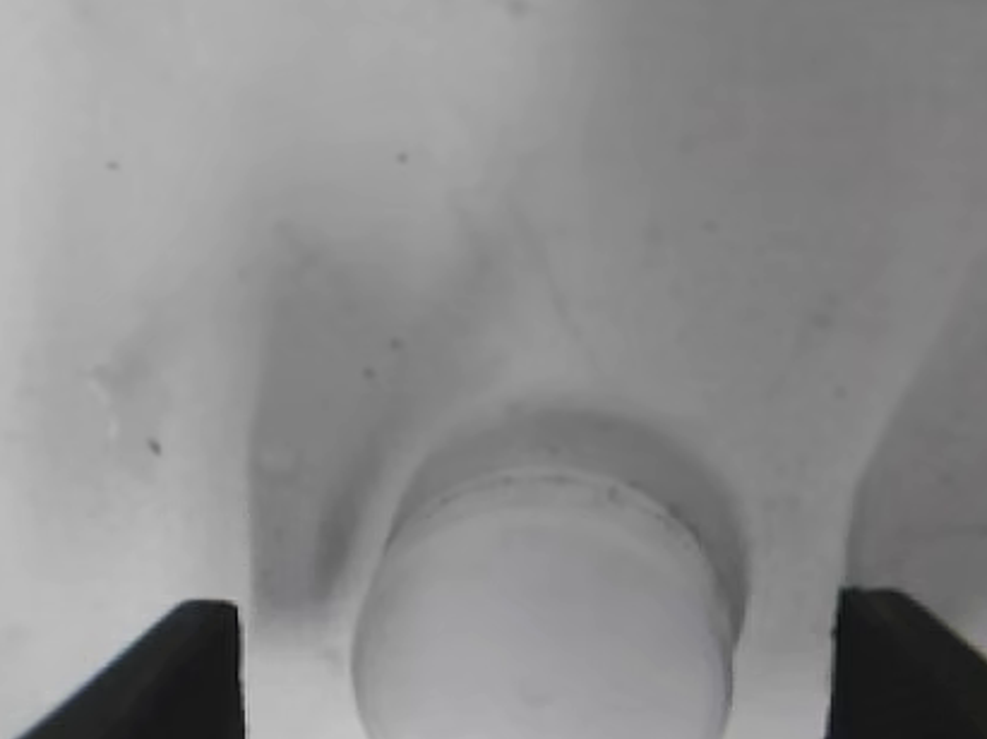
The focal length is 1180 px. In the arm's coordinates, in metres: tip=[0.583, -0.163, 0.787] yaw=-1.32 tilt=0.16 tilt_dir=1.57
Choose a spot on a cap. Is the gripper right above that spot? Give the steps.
Cap: at (541, 661)
Where the gripper would land: (539, 683)
Offset right in the image ≈ 0.001 m
Offset up in the image ≈ 0.005 m
Image right, in the arm's axes = (cos(yaw), sin(yaw)) = (cos(-1.32), sin(-1.32)) = (0.248, -0.969)
Image up, in the arm's axes = (-sin(yaw), cos(yaw)) = (0.969, 0.248)
Move = offset right · image right + offset up · image up = 0.001 · (0.248, -0.969) + 0.005 · (0.969, 0.248) = (0.005, 0.000) m
Target = tip + move = (0.583, -0.163) + (0.005, 0.000) = (0.588, -0.163) m
Length of the move = √(0.005² + 0.000²) = 0.005 m
Lined up (within 0.02 m)? 0.005 < 0.02, so yes
